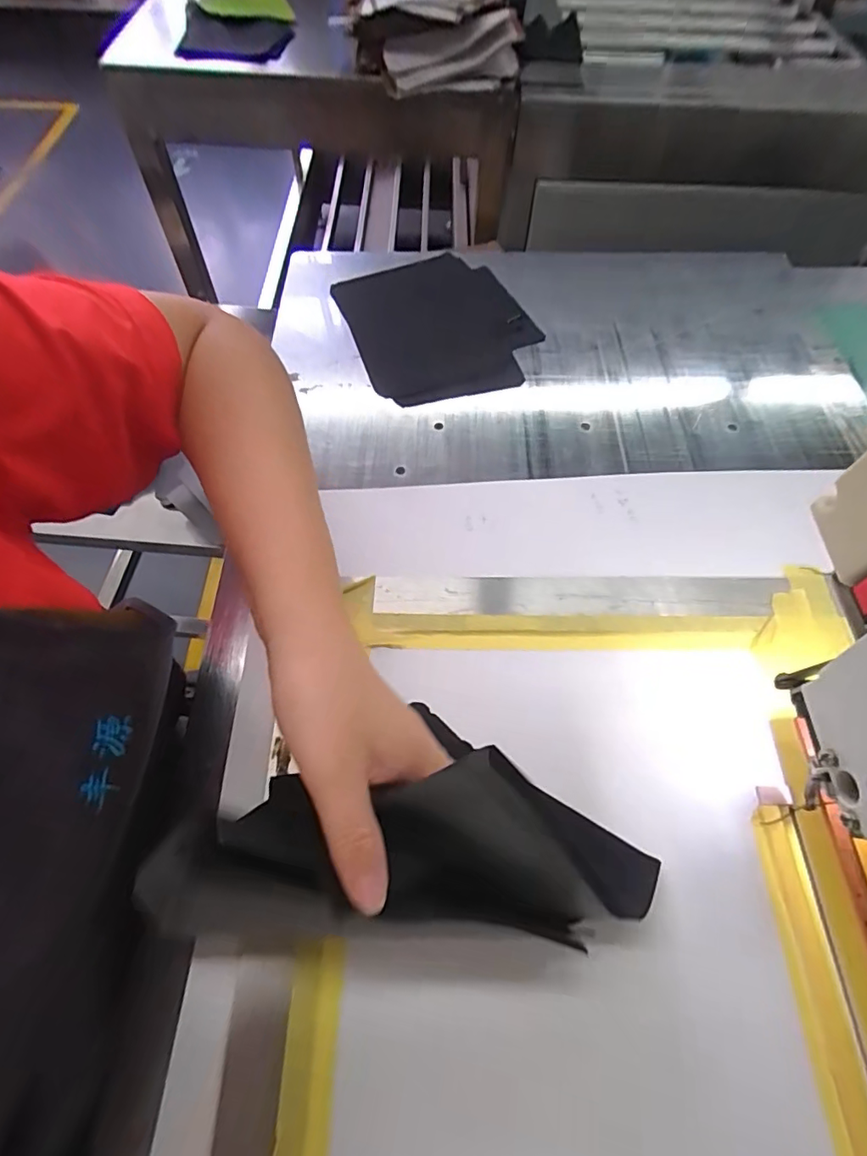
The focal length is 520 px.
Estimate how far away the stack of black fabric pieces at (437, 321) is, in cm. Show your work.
Edges: (363, 365), (531, 318)
Physical size ≈ 16.5 cm
Size in pixels = √((531 - 363)² + (365 - 318)²) = 174 px
Depth = focal length · physical size / size in pixels = 520 · 16.5 / 174 = 49.3 cm
